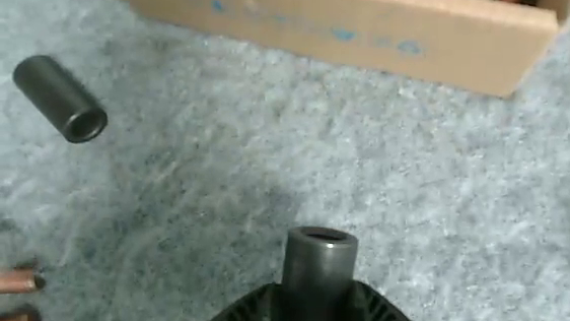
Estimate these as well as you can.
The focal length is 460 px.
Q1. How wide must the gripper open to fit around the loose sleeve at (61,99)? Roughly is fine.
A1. 2cm

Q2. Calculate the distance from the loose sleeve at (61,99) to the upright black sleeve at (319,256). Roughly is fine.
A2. 13cm

